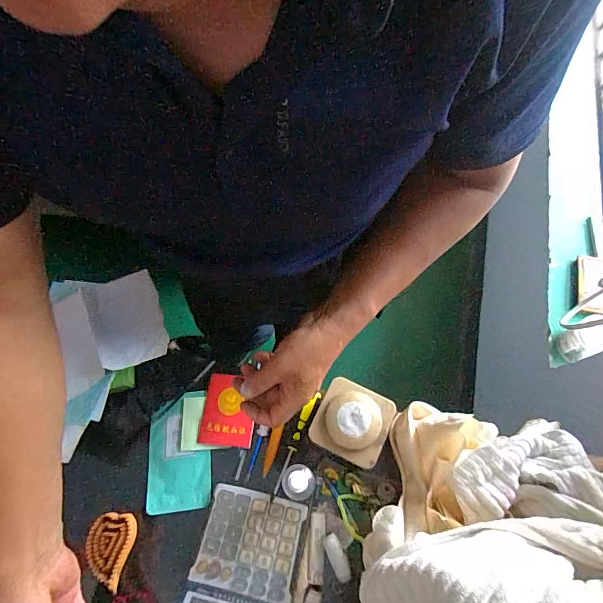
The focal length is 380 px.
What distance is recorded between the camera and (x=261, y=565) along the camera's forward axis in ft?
1.607

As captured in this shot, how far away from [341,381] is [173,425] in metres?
0.263

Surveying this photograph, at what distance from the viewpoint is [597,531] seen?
36.1cm

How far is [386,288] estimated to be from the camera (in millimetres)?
415

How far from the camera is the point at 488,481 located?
43.6 centimetres

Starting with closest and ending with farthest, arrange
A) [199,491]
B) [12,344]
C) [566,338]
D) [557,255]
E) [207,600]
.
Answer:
[12,344], [207,600], [199,491], [566,338], [557,255]

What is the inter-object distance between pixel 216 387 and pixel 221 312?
11.9 cm

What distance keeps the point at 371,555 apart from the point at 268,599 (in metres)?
0.151

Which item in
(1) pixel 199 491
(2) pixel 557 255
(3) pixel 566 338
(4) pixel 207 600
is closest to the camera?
(4) pixel 207 600

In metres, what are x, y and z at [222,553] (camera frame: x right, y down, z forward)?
(-0.103, 0.326, 0.498)

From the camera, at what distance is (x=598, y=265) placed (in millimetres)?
938

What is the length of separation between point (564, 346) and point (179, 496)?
0.838 meters

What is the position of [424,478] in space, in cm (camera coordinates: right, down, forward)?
(15.0, 21.7, 47.0)

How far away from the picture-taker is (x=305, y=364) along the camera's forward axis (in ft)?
1.326

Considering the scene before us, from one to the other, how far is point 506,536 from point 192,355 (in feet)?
1.532

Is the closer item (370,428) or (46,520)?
(46,520)

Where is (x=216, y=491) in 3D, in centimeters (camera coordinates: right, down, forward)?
(-11.9, 26.5, 53.8)

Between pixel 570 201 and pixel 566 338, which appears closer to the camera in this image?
pixel 566 338

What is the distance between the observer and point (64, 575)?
38.5 cm

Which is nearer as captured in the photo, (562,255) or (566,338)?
(566,338)

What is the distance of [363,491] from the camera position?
1.732ft

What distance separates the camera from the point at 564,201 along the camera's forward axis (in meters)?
1.067

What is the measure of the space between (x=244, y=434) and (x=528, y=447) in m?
0.383
